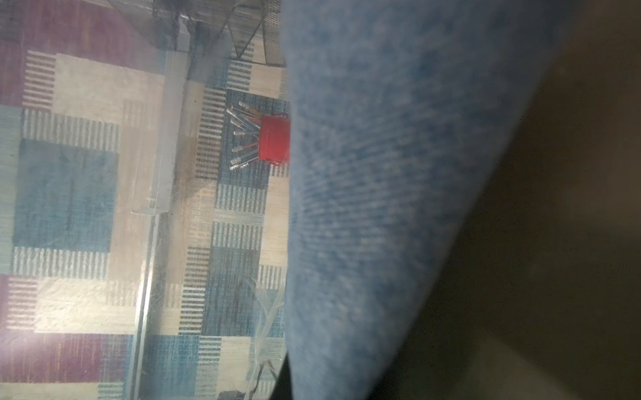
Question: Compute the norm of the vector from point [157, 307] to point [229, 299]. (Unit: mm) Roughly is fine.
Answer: 197 millimeters.

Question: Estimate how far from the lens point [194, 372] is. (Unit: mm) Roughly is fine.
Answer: 686 millimeters.

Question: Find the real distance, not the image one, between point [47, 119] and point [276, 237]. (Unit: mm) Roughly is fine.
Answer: 648 millimeters.

